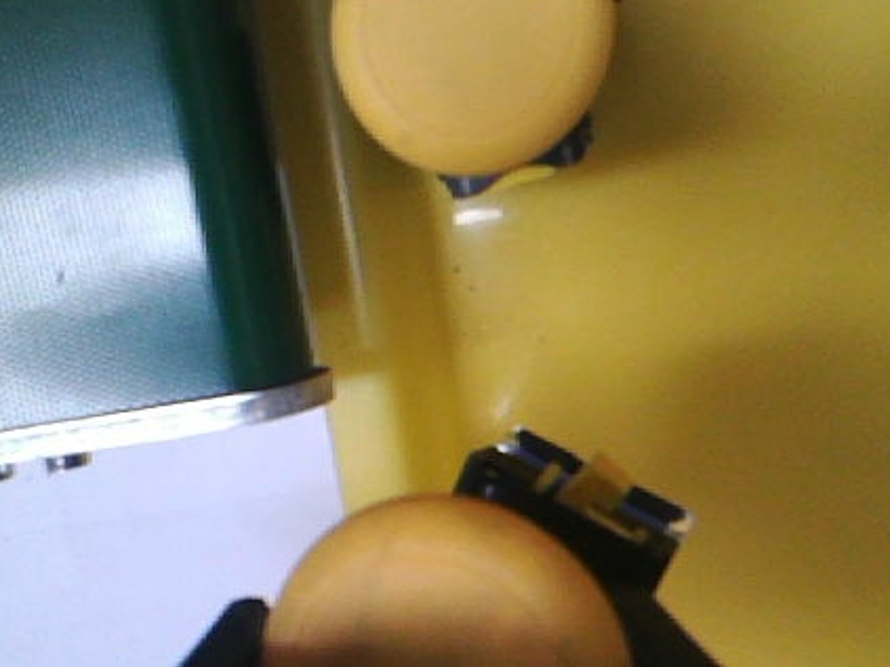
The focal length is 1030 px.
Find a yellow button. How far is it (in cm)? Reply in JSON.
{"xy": [470, 15], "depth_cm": 14.0}
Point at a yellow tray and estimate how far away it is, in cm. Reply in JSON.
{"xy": [811, 289], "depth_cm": 21.4}
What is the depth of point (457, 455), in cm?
22.2
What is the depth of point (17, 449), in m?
0.166
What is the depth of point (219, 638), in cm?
10.2
